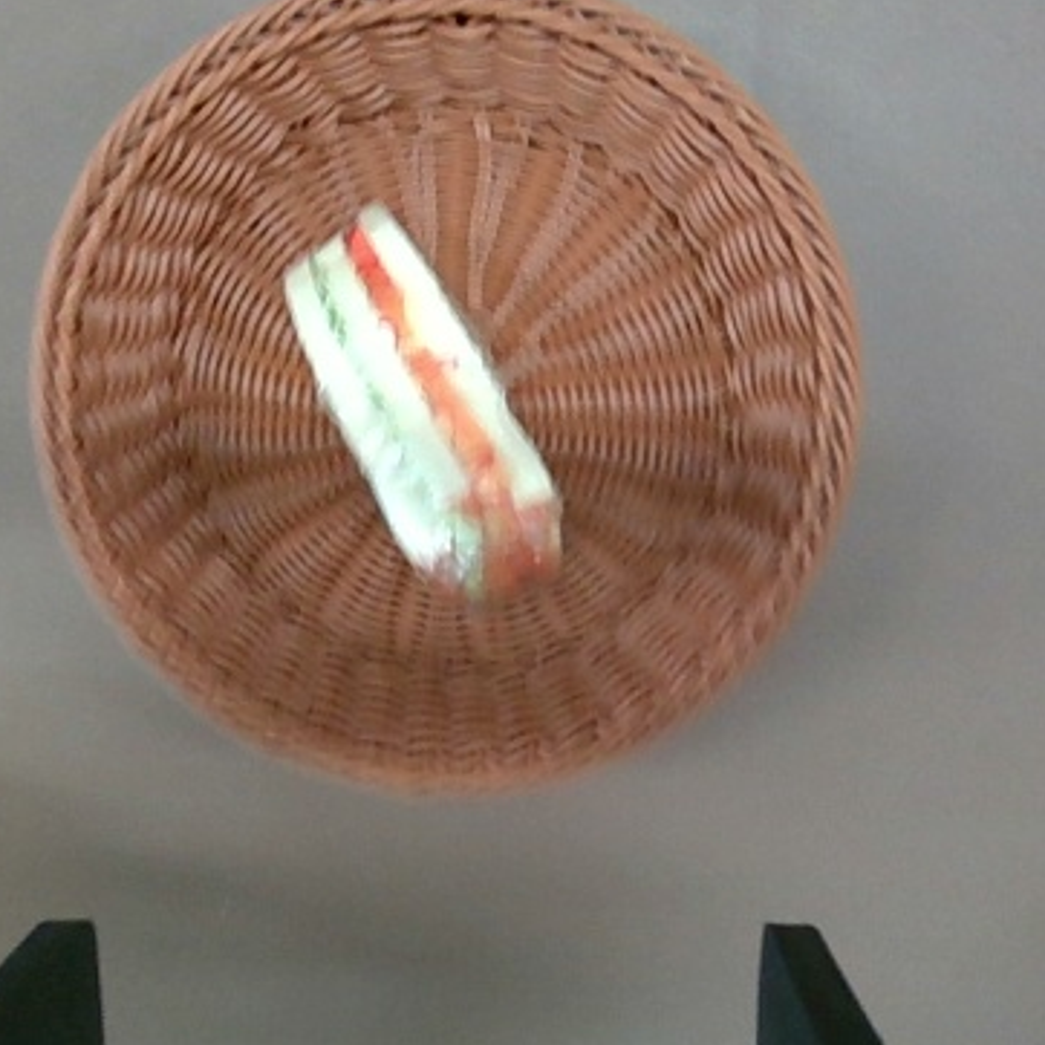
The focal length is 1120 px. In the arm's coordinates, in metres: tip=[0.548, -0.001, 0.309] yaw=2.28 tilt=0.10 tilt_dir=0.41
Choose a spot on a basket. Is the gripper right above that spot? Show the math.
Basket: pixel (601, 197)
Spot straight below the gripper: (498, 582)
Gap right in the picture ≈ 0.036 m
Gap up in the picture ≈ 0.123 m
Picture right, in the arm's axes = (cos(yaw), sin(yaw)) = (cos(2.28), sin(2.28)) = (-0.651, 0.759)
Picture up, in the arm's axes = (-sin(yaw), cos(yaw)) = (-0.759, -0.651)
Move = gap right · picture right + gap up · picture up = 0.036 · (-0.651, 0.759) + 0.123 · (-0.759, -0.651) = (-0.117, -0.053) m
Target = tip + move = (0.548, -0.001) + (-0.117, -0.053) = (0.431, -0.054) m
Distance to move = √((-0.117)² + (-0.053)²) = 0.128 m
Lined up (within 0.02 m)? 0.128 ≥ 0.02, so no
